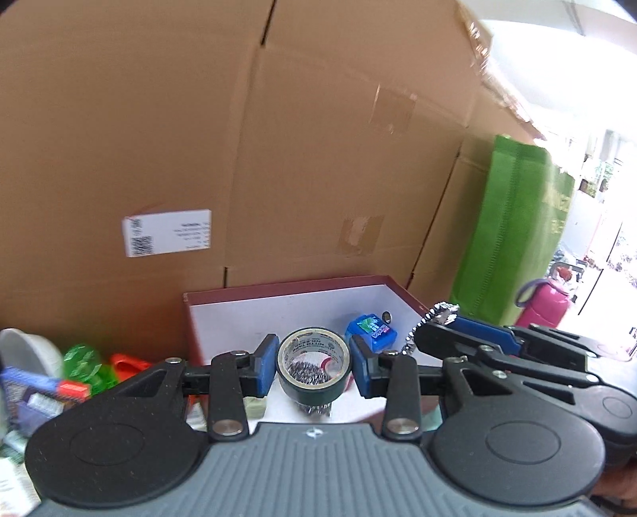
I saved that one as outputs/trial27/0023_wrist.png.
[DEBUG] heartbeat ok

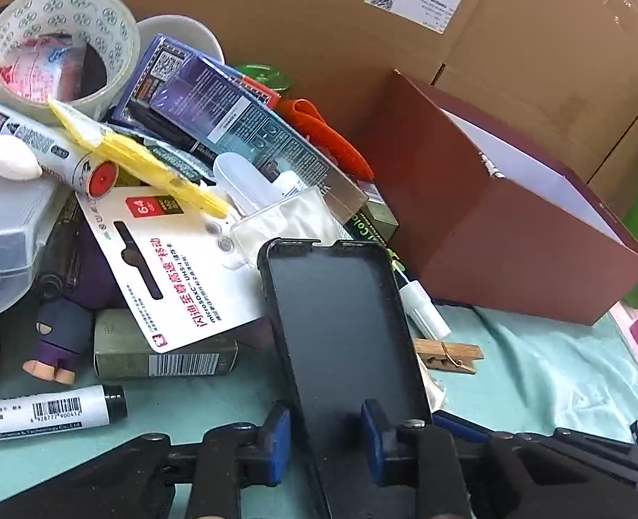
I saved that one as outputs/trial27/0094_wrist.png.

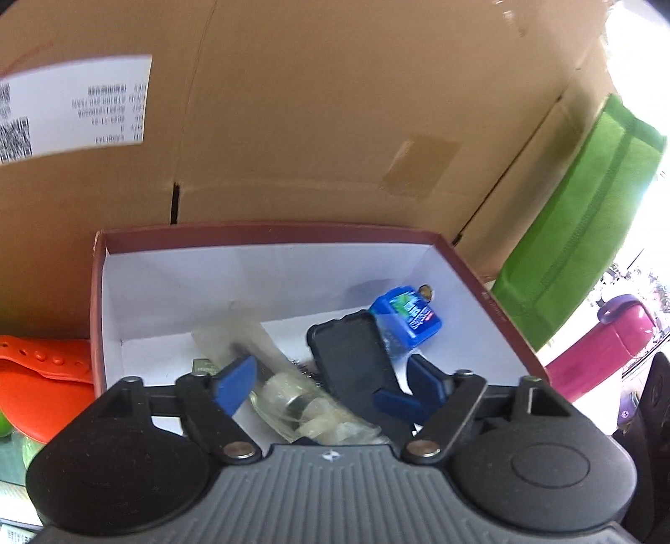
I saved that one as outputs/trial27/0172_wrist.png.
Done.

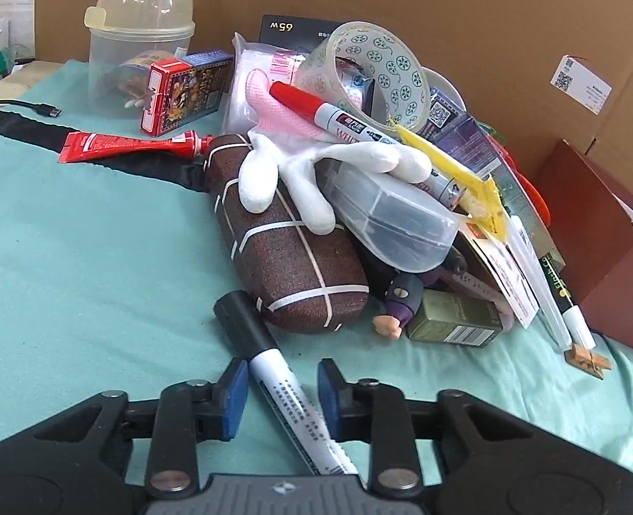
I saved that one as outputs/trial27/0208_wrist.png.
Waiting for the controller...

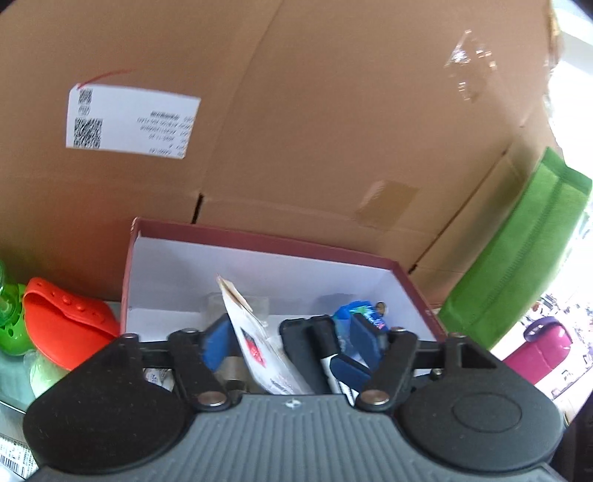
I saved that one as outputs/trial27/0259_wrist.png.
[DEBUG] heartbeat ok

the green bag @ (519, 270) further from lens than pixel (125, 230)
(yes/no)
yes

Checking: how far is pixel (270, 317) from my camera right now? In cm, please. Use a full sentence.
Seen from the camera, pixel (270, 317) lies at a depth of 29.5 centimetres.

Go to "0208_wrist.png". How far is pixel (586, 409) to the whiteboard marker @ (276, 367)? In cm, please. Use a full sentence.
The distance from pixel (586, 409) to the whiteboard marker @ (276, 367) is 24.2 centimetres.

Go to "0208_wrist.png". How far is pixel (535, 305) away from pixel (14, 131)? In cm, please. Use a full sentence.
Taking depth into account, pixel (535, 305) and pixel (14, 131) are 39.7 centimetres apart.

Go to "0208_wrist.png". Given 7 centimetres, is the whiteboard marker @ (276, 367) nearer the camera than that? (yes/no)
no

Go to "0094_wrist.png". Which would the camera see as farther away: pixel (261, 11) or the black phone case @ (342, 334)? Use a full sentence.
Between pixel (261, 11) and the black phone case @ (342, 334), the one lying at greater depth is pixel (261, 11).

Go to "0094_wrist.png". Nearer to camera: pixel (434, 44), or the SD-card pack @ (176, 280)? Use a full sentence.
Depth-wise, of pixel (434, 44) and the SD-card pack @ (176, 280), the nearer is the SD-card pack @ (176, 280).

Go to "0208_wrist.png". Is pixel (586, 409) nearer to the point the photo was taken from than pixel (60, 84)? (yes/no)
yes

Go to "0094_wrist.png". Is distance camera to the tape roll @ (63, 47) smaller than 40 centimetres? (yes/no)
yes

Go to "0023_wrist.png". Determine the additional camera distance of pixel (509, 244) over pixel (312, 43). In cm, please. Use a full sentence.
The front-to-back separation from pixel (312, 43) back to pixel (509, 244) is 18.7 centimetres.

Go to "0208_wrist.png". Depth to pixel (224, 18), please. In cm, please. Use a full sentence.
In camera coordinates, pixel (224, 18) has a depth of 29.8 centimetres.

